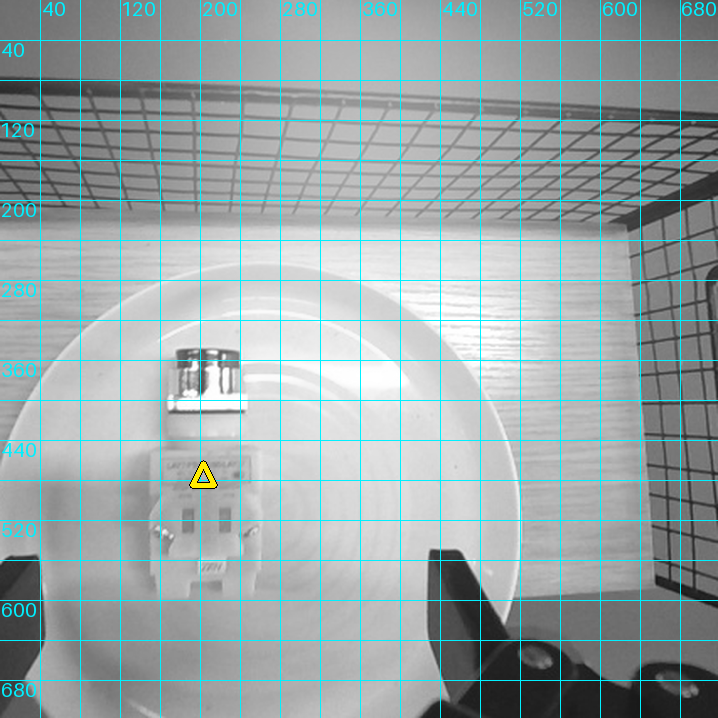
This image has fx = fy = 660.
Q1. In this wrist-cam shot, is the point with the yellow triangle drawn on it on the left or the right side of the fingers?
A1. left

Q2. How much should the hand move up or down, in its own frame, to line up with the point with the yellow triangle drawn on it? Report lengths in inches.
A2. 0.2 inches up

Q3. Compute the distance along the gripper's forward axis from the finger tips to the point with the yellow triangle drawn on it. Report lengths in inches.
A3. 2.3 inches

